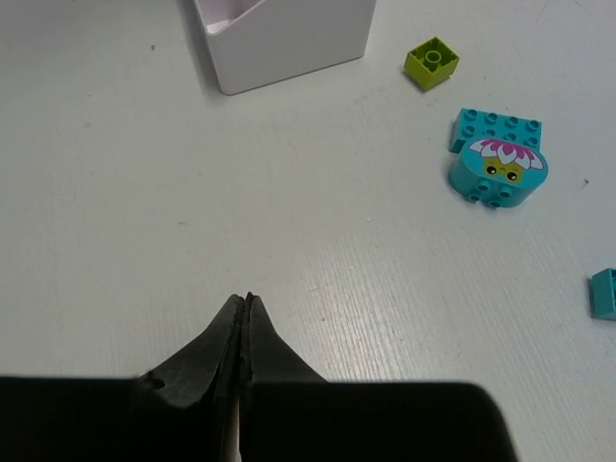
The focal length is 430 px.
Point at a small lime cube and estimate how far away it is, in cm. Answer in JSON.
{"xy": [432, 64], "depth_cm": 37.3}
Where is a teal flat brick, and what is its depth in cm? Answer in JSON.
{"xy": [497, 130], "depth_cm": 34.5}
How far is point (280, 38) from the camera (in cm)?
35.4
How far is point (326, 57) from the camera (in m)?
0.392
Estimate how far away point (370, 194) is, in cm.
35.6
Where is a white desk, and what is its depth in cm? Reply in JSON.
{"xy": [76, 207], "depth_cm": 37.2}
